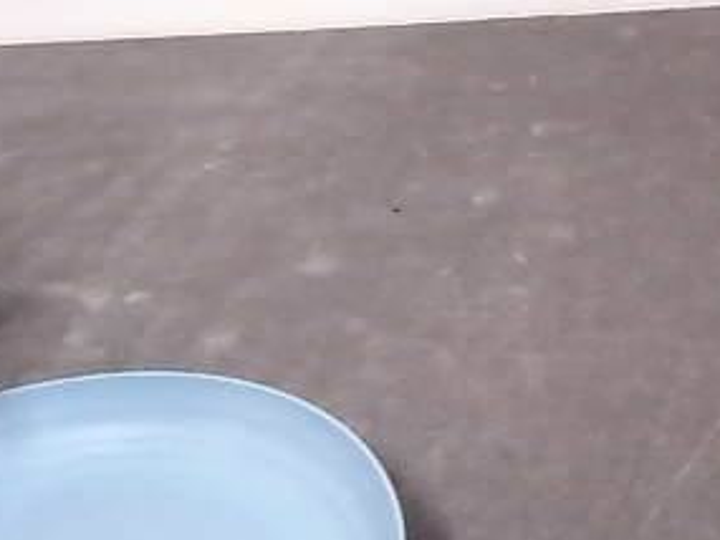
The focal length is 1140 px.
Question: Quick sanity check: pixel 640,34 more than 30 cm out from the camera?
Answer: yes

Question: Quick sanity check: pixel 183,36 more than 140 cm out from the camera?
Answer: no

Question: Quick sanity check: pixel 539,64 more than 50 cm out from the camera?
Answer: yes

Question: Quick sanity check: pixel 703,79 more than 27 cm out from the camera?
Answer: yes

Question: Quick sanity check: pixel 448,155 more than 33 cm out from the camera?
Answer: yes

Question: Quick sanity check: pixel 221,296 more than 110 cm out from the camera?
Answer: no

